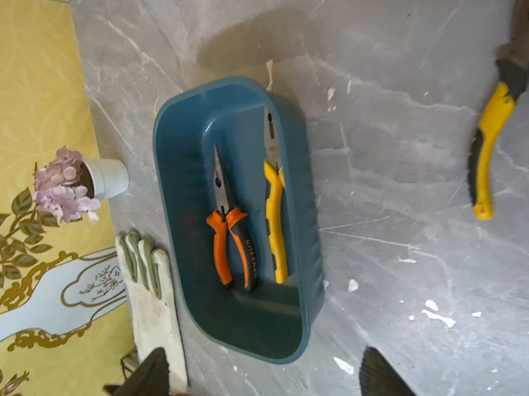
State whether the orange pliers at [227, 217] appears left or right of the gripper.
left
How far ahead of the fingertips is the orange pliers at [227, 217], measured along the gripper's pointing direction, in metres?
0.225
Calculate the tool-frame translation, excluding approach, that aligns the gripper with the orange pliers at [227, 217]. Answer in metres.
0.036 left / 0.078 down
